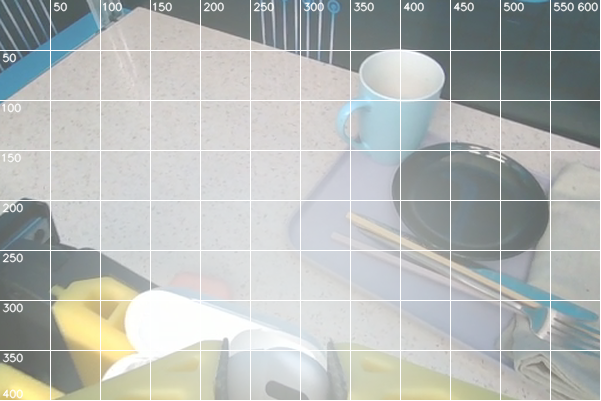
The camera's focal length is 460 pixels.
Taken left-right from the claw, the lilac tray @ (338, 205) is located 7 centimetres right.
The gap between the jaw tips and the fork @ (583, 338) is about 38 centimetres.
